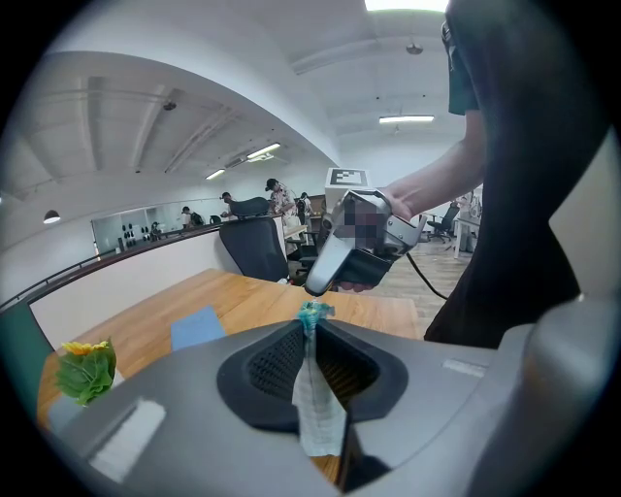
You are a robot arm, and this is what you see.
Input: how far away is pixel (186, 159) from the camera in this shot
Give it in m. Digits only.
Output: 3.573
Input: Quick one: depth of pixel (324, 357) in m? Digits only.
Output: 0.089
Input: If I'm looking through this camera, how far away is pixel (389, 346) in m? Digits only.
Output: 0.061
